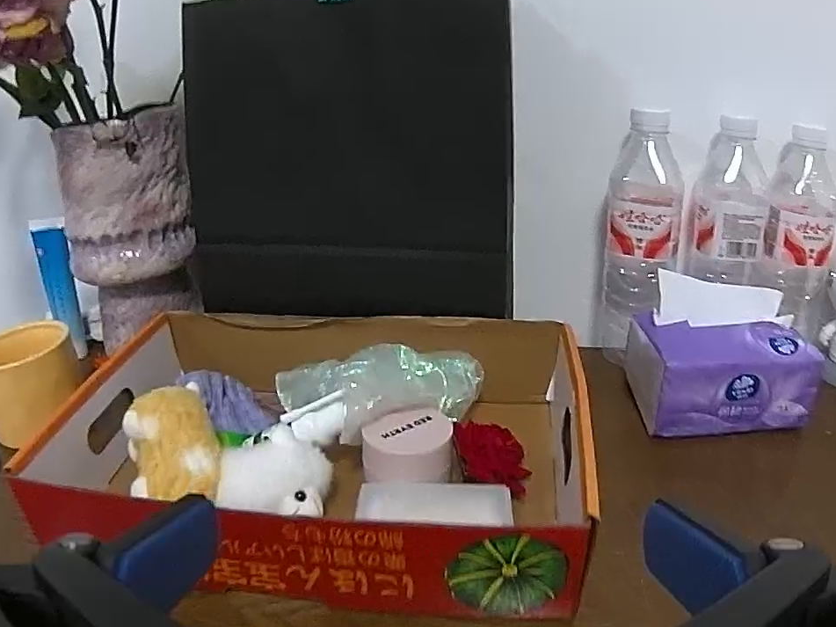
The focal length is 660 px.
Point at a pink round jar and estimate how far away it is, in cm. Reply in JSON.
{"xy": [408, 437], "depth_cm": 38.6}
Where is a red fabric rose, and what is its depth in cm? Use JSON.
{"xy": [491, 449], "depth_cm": 39.5}
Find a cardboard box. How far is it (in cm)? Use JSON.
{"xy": [525, 578], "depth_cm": 30.0}
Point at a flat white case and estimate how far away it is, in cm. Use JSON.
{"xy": [432, 504], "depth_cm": 34.4}
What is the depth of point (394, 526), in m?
0.291
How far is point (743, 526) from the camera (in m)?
0.372
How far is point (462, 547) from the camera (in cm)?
29.3
